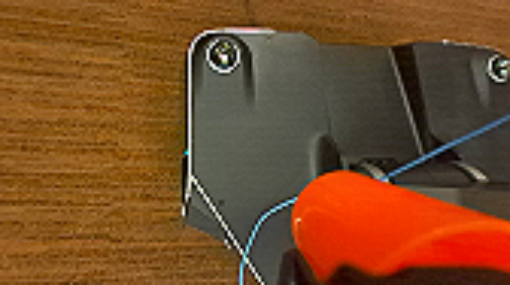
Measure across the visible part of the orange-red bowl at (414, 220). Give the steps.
Real span ≈ 8.8 cm
Opposite edges: (292, 227), (492, 217)
Apparent span = √((492 − 292)² + (227 − 217)²) = 200 px
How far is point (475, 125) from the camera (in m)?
0.512
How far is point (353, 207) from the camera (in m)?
0.130
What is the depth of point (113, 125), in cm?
61.3
